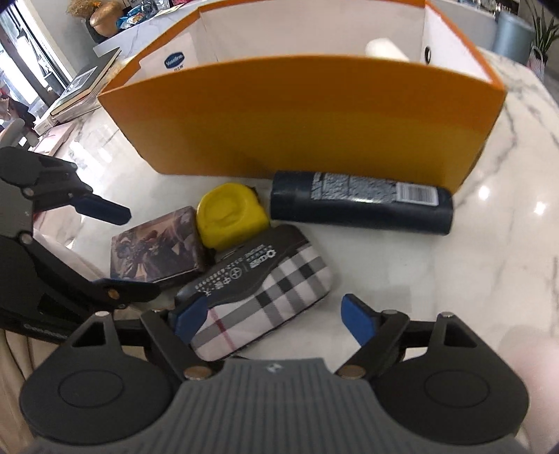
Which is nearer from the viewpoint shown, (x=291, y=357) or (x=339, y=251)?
(x=291, y=357)

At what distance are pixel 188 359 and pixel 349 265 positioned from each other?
130mm

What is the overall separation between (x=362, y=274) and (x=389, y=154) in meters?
0.079

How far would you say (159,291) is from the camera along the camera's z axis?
0.538 ft

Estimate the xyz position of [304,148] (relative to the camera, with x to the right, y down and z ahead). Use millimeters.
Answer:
(19, -57, 162)

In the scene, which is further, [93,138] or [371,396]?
[93,138]

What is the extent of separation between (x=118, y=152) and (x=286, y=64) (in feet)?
0.886

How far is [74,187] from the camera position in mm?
137

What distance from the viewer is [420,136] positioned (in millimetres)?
126

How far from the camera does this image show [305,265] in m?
0.154

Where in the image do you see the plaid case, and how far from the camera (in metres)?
(273, 304), 0.148 metres

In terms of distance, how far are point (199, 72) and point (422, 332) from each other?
16.2 cm

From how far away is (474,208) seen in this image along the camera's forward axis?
0.547 feet

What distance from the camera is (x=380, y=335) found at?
7.5cm

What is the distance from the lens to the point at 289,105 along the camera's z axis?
0.133m

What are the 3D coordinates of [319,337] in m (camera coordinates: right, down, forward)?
(0.027, 0.063, 0.153)

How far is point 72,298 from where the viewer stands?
96 mm

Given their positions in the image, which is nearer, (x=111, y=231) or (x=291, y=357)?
(x=291, y=357)
